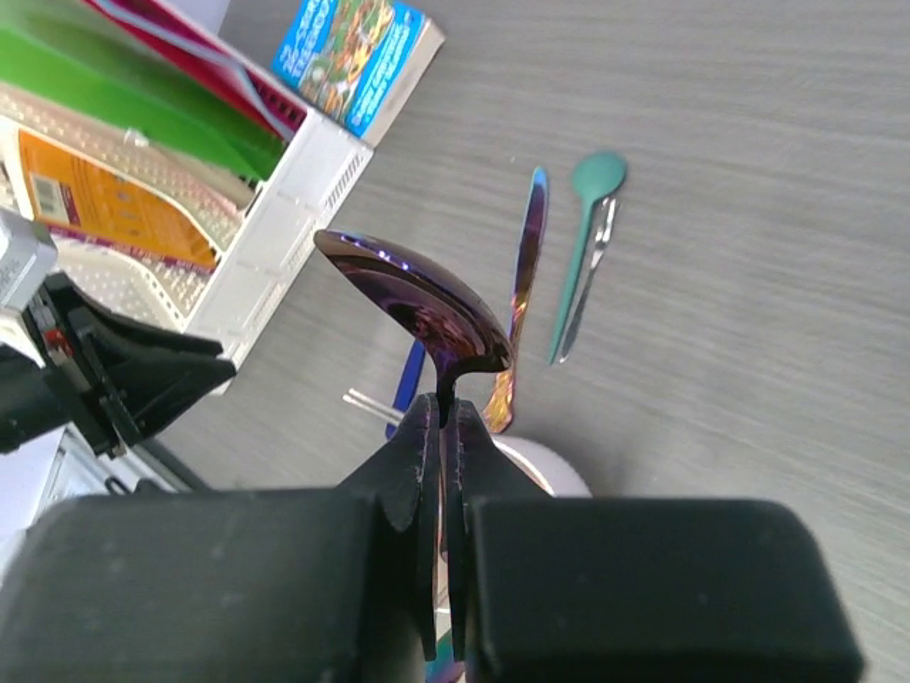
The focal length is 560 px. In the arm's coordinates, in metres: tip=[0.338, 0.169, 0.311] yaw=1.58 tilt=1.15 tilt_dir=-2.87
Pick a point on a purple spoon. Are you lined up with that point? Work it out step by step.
Purple spoon: pixel (420, 302)
Where the gripper would land if lowered vertically: (658, 441)
Error right in the picture ≈ 0.012 m (as if seen from straight overhead; perspective puts the point's pixel left of the landing spot)
Error up in the picture ≈ 0.020 m
Picture right, in the arm's axes = (cos(yaw), sin(yaw)) = (cos(1.58), sin(1.58)) = (-0.009, 1.000)
Picture up, in the arm's axes = (-sin(yaw), cos(yaw)) = (-1.000, -0.009)
Move = error right × picture right + error up × picture up = 0.012 × (-0.009, 1.000) + 0.020 × (-1.000, -0.009) = (-0.020, 0.012) m
Target = tip + move = (0.338, 0.169) + (-0.020, 0.012) = (0.318, 0.181) m
Distance to move = √((-0.020)² + 0.012²) = 0.023 m
Lined up (within 0.02 m)? 0.023 ≥ 0.02, so no
